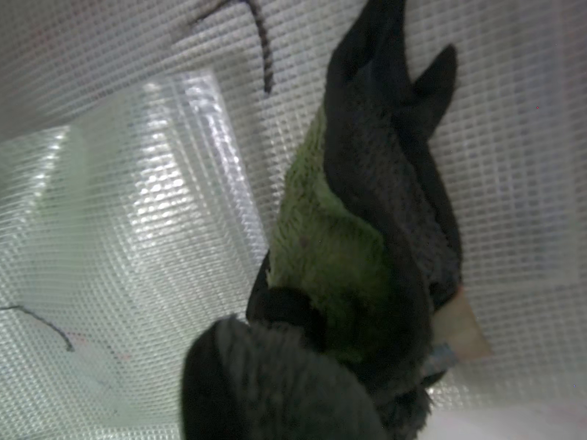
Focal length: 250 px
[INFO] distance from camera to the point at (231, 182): 0.081 meters
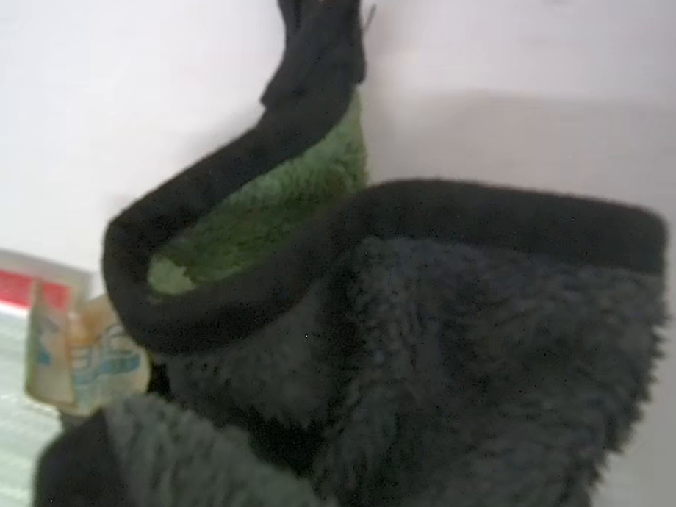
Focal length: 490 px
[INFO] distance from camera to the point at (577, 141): 0.111 meters
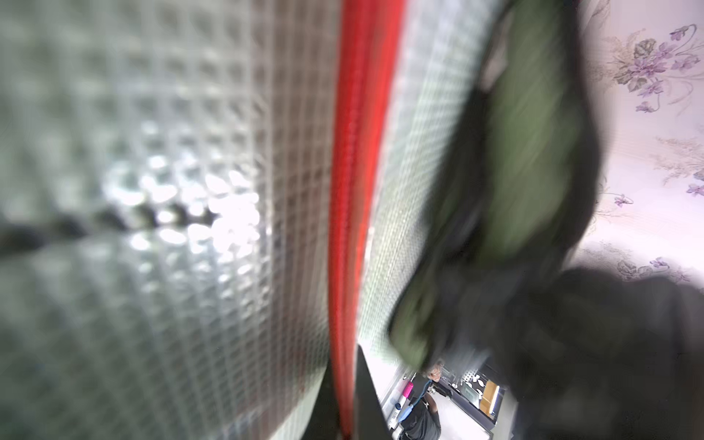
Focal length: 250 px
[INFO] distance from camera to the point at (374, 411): 0.063 meters
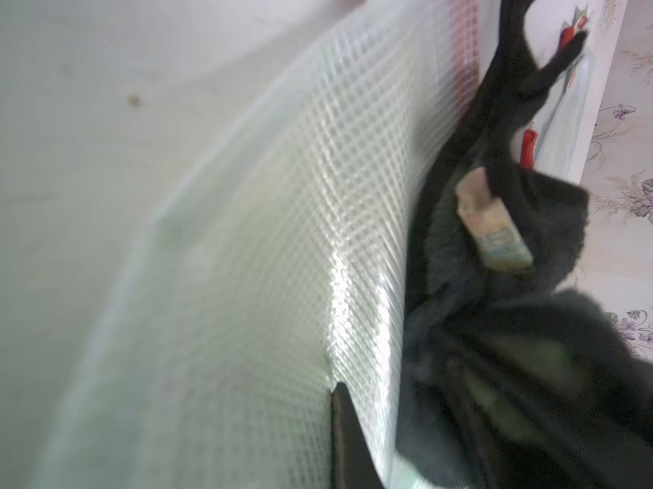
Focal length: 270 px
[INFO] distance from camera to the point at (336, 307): 0.085 meters
